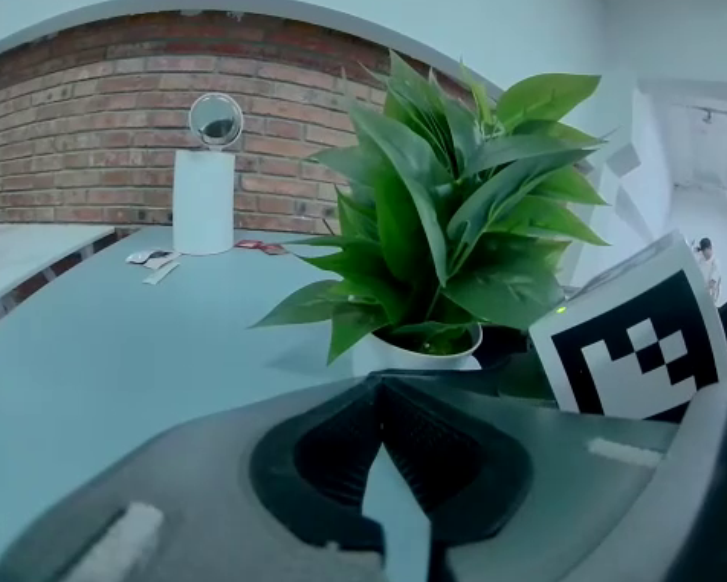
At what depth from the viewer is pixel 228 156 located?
0.385m

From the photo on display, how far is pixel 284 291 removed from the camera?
14.22 inches

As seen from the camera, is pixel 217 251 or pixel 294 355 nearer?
pixel 294 355

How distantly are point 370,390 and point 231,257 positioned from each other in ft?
1.507

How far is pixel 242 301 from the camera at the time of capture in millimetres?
310

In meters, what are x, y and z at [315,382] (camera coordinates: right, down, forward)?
(-0.046, 0.087, 0.212)

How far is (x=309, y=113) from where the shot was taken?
0.554 m

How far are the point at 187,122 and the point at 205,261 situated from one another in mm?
454

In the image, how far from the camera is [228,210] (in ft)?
1.444

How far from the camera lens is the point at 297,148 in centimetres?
59.3

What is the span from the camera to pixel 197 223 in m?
0.401

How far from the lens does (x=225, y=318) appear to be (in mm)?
268

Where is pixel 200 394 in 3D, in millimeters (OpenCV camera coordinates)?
(-138, 91, 169)

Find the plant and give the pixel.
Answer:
[451, 216]

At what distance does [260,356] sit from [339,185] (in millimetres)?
606

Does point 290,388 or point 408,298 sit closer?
point 408,298

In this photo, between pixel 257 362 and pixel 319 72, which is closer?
pixel 257 362

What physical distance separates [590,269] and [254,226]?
1.901 metres
